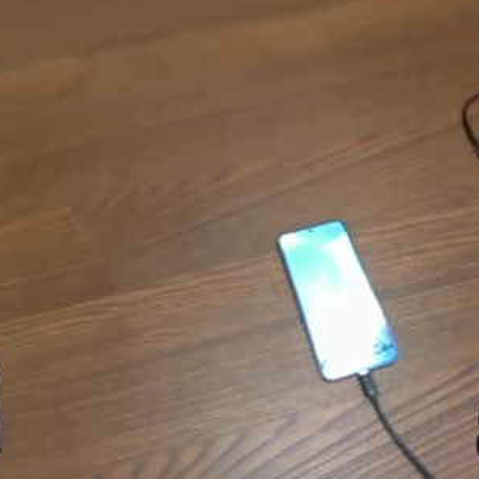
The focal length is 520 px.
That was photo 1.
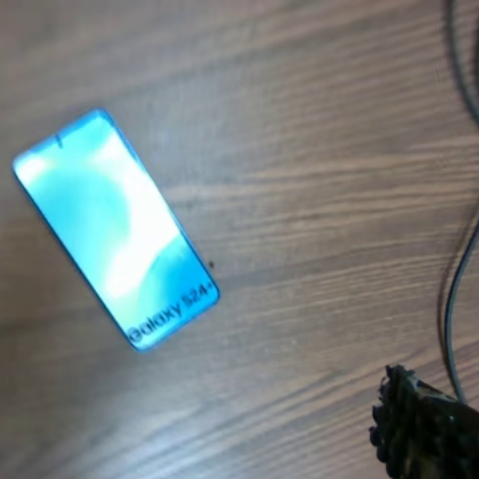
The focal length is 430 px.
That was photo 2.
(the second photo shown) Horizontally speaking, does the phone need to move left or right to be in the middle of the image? right
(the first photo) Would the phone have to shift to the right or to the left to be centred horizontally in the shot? left
